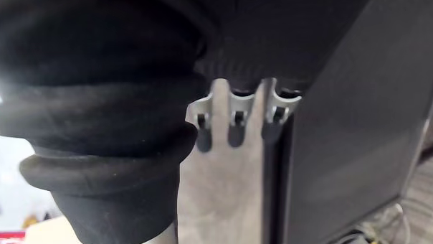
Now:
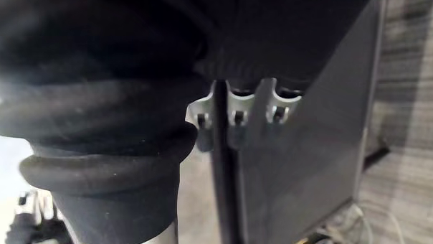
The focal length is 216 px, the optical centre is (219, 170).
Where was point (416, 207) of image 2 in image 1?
out of view
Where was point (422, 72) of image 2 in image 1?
out of view
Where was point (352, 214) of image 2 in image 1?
[391, 211]
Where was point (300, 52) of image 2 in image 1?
on the gripper
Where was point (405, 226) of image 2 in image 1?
out of view
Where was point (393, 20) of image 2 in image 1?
out of view
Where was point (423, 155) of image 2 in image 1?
out of view
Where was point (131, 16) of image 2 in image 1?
on the gripper
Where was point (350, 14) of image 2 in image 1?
on the gripper
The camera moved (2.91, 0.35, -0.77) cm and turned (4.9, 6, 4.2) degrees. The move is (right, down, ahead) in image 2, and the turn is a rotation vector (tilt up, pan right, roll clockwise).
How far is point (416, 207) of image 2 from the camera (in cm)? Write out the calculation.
Match in image 1: out of view, so can't triangulate
Depth ≈ 58.6 cm
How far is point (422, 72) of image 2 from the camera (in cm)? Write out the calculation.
Match in image 1: out of view, so can't triangulate
Depth ≈ 48.6 cm
